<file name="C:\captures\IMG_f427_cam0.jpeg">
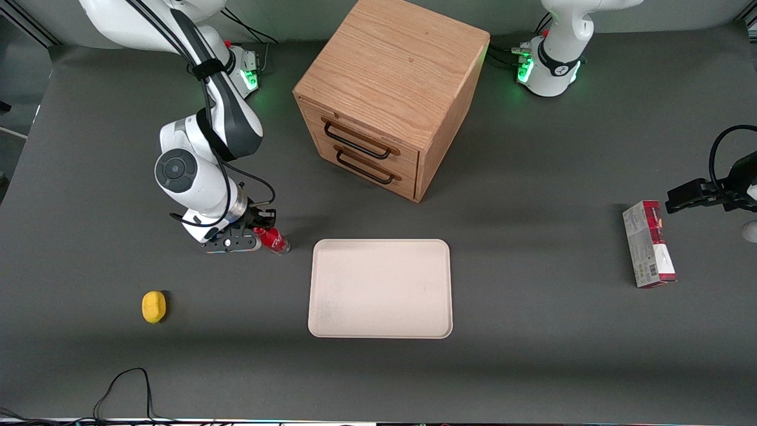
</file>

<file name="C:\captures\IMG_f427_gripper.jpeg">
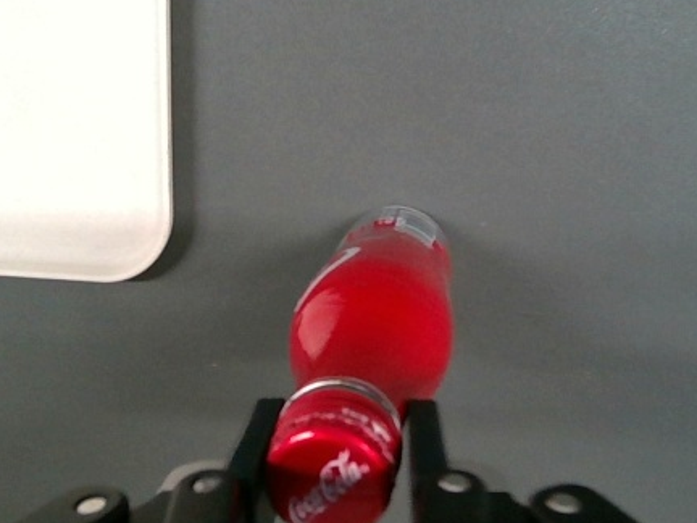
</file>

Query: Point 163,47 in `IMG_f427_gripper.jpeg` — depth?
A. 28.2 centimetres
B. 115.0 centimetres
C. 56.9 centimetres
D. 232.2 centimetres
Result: A. 28.2 centimetres
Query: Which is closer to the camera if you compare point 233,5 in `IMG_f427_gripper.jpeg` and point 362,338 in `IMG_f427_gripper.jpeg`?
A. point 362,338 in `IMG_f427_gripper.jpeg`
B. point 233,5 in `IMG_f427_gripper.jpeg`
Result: A. point 362,338 in `IMG_f427_gripper.jpeg`
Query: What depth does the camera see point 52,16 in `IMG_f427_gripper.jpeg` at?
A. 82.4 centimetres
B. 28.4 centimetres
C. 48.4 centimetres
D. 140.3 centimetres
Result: B. 28.4 centimetres
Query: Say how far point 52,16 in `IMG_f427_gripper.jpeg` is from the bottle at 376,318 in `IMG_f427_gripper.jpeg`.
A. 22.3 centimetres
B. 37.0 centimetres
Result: A. 22.3 centimetres
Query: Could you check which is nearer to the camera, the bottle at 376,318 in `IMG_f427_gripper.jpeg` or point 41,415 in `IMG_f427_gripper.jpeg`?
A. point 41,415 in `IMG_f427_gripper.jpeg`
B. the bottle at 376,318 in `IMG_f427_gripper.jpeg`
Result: B. the bottle at 376,318 in `IMG_f427_gripper.jpeg`
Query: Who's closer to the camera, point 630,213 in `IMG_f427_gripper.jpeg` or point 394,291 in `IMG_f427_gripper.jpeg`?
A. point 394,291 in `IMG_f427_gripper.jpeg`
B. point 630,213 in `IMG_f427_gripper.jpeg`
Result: A. point 394,291 in `IMG_f427_gripper.jpeg`
